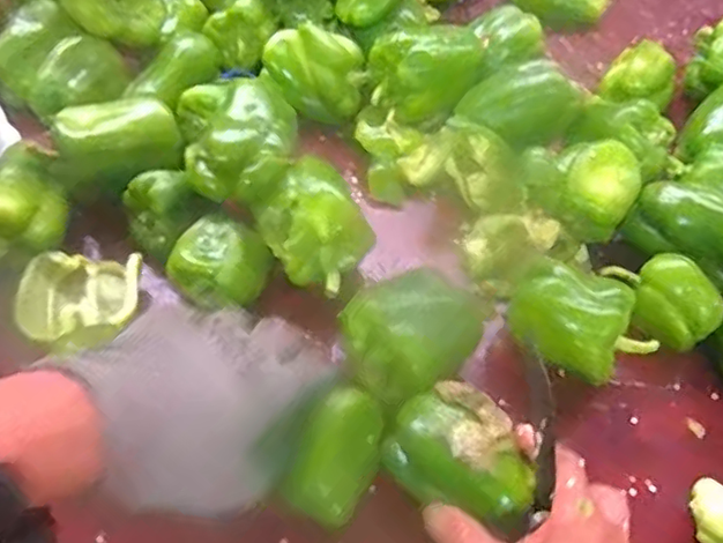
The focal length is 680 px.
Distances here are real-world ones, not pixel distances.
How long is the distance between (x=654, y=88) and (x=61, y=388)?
23.97 inches

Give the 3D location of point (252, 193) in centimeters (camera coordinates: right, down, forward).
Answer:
(-8.4, -6.0, 52.6)

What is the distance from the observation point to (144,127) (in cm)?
56.9

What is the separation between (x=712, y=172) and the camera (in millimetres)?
601

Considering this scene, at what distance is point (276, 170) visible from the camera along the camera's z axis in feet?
1.72

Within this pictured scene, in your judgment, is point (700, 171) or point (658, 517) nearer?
point (658, 517)

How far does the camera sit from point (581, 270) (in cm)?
59.3

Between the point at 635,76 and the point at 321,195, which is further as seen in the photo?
the point at 635,76

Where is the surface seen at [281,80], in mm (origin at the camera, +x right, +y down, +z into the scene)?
(-79, -189, 671)

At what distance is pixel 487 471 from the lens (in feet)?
1.32

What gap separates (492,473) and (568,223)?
27.0 centimetres

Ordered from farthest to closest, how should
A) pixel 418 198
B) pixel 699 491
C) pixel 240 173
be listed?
1. pixel 418 198
2. pixel 240 173
3. pixel 699 491

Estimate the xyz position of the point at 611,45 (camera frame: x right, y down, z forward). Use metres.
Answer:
(0.300, -0.271, 0.814)

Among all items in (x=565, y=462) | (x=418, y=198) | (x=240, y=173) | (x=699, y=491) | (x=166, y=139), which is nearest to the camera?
(x=565, y=462)

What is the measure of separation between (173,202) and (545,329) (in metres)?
0.30

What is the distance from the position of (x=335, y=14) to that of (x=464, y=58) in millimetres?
147

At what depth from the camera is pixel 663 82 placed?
0.69m

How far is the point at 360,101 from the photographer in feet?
2.23

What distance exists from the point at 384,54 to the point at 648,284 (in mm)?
319

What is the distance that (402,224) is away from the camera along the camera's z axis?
2.112 feet

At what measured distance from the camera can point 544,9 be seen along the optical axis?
80.3 centimetres

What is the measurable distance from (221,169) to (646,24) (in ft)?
2.01
